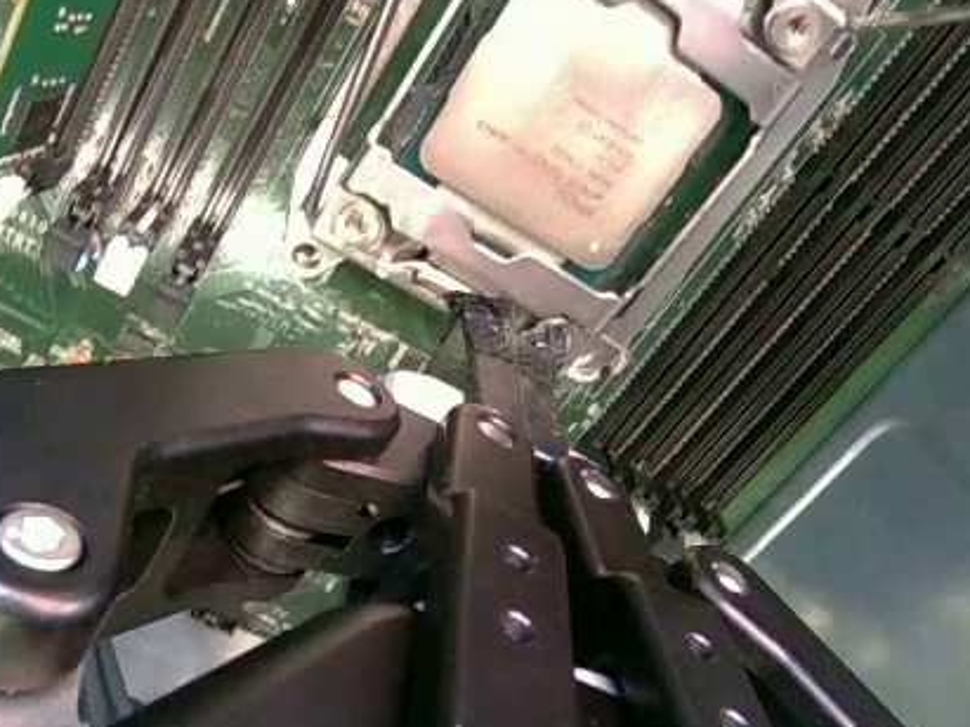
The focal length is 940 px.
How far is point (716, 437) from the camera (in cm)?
20.4
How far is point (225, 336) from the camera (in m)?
0.194
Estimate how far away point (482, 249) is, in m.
0.178
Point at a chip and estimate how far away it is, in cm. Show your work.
Location: (572, 123)
Edges: (506, 222), (648, 8)
Apparent size = √((648 - 506)² + (222 - 8)²) = 257 px
Real size ≈ 4.3 cm
Depth = focal length × real size / apparent size = 940 × 4.3 / 257 = 15.7 cm
